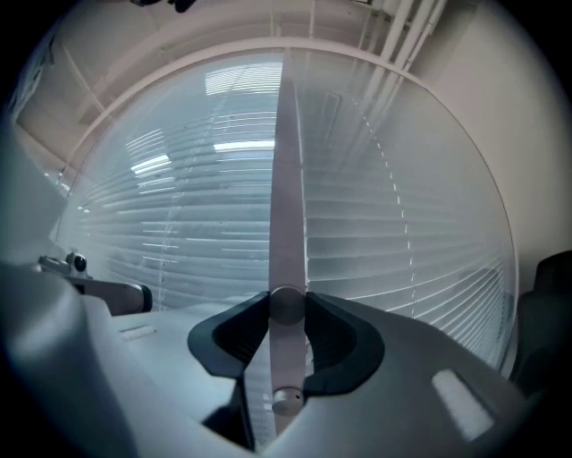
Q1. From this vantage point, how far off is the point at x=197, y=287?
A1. The distance between the lens and the point at x=197, y=287 is 130 millimeters.

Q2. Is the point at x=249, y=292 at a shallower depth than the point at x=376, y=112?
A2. Yes.

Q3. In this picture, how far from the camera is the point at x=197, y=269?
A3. The z-distance from the camera to the point at x=197, y=269 is 136 millimeters.

